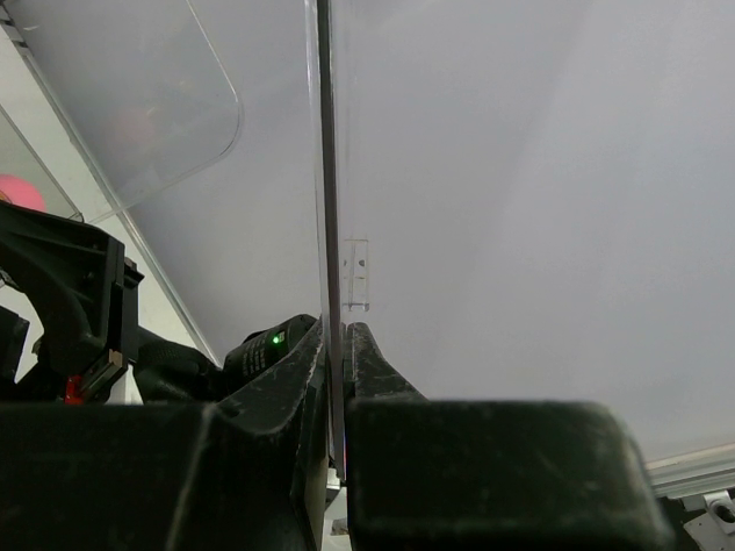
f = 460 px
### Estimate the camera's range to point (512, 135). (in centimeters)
60.6 cm.

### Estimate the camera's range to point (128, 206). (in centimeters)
68.4 cm.

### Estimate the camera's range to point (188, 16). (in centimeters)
59.0 cm.

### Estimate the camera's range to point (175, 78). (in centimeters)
61.8 cm.

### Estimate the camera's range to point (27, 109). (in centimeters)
54.2 cm.

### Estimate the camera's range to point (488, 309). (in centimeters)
69.6 cm.

